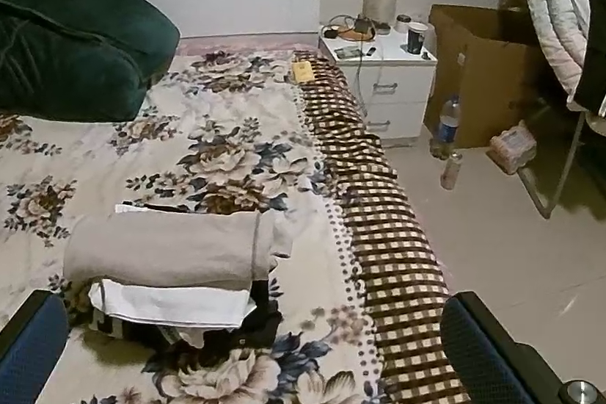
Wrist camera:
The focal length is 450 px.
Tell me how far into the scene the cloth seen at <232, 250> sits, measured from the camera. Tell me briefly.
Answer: Roughly 68.7 cm.
